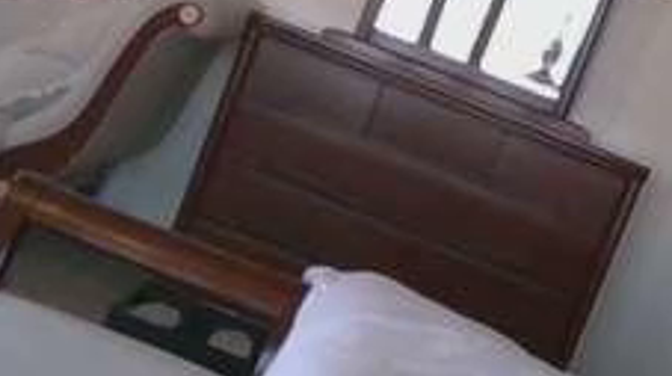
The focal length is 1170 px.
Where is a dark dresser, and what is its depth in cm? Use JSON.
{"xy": [350, 158], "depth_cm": 315.9}
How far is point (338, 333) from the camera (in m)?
1.446
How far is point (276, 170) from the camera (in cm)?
315.8
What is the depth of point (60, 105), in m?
2.897
